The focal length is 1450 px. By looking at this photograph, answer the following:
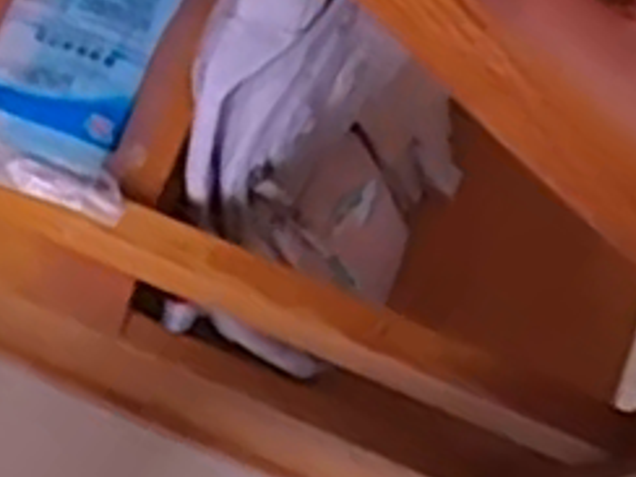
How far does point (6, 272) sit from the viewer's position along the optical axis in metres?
1.123

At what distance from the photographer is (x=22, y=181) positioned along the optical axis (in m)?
0.892

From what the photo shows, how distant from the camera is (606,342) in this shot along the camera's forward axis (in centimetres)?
118.1

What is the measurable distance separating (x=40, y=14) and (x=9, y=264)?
9.44 inches

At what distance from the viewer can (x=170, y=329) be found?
1.139 m

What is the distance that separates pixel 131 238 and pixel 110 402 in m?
0.573

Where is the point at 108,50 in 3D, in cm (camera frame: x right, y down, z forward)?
(-13.4, -12.1, 92.5)

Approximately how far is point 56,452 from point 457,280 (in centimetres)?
53.3

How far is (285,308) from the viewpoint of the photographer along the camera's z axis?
35.95 inches

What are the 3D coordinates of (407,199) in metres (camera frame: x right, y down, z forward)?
(0.068, -0.031, 1.149)

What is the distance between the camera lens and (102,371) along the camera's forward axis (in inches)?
52.64

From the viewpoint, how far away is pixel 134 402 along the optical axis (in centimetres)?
140.7

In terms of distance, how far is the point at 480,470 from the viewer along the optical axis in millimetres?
1131

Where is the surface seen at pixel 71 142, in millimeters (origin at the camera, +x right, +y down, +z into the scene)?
(-153, -60, 898)

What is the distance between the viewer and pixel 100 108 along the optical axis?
91.0 cm
